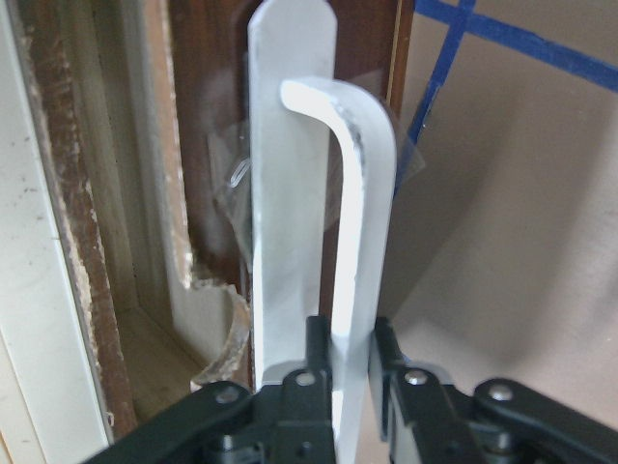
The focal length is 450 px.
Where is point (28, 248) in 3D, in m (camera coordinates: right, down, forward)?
(-0.107, 0.007, 0.167)

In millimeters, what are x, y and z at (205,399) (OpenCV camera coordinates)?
(-25, 38, 101)

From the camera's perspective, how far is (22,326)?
6.90 inches

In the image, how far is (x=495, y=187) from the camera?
259 mm

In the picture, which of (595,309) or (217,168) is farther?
(595,309)

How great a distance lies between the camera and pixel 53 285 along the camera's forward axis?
0.583 ft

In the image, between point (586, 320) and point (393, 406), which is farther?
point (586, 320)

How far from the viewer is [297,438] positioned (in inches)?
3.19

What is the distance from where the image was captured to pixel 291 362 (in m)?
0.159

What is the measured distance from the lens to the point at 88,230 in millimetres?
172

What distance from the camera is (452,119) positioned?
0.266 m

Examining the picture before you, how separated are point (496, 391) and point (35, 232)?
0.163m

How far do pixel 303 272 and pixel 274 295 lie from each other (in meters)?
0.012

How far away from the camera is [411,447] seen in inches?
3.39

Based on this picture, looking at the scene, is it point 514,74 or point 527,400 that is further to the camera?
point 514,74

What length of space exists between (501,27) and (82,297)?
0.773 feet

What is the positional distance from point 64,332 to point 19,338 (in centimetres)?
1.6

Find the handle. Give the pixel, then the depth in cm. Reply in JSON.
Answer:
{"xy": [352, 242], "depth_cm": 11.9}
